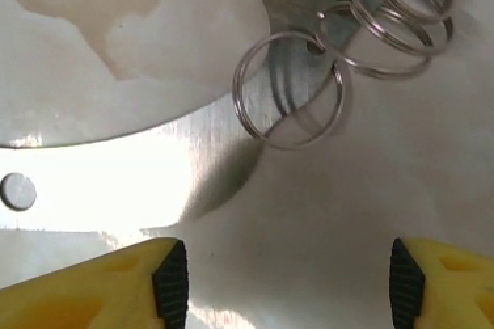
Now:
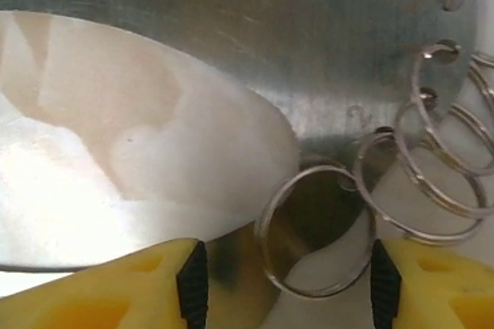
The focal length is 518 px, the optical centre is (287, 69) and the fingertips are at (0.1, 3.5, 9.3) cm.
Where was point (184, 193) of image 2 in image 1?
[168, 70]
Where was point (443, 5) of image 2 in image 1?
out of view
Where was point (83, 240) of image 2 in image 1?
[81, 118]
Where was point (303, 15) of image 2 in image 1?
out of view
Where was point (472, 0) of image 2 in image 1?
out of view
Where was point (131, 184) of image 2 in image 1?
[123, 65]
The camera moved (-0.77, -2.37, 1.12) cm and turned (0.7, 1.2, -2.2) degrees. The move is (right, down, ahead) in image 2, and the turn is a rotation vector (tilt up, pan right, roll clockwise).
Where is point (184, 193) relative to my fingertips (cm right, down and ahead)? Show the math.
In image 1: (168, 70)
Lens distortion: small
Corrected for the turn = (168, 70) rotated by (-0.7, -1.2, 2.2) degrees = (156, 72)
Shift in y = 72 - 193 = -121 px
Pixels from centre = 72 - 69 = 3 px
Depth = (focal length * move down - pixels from centre * move ahead) / shift = (518 * (-2.37) - 3 * 1.12) / (-121) = (-1227.66 - 3.36) / (-121) = -1231.02 / (-121) = 10.2 cm
Right of the camera = (x - centre x) * depth / focal length = (184 - 287) * 10.2 / 518 = -2.0 cm
Down from the camera = (y - centre y) * depth / focal length = (193 - 69) * 10.2 / 518 = 2.4 cm
Offset = (right, down, depth) - fingertips = (-2.0, 2.4, 10.2) - (0.1, 3.5, 9.3) = (-2.1, -1.1, 0.9) cm
Between the fingers? maybe
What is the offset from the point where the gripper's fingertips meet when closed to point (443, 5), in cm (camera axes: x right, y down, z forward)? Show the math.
In image 1: out of view, so can't triangulate
Depth by eye ≈ 9.4 cm
Right of the camera = (x - centre x) * depth / focal length = (443 - 287) * 9.4 / 518 = 2.8 cm
Down from the camera = (y - centre y) * depth / focal length = (5 - 69) * 9.4 / 518 = -1.2 cm
Offset = (right, down, depth) - fingertips = (2.8, -1.2, 9.4) - (0.1, 3.5, 9.3) = (2.7, -4.7, 0.1) cm
Between the fingers? no
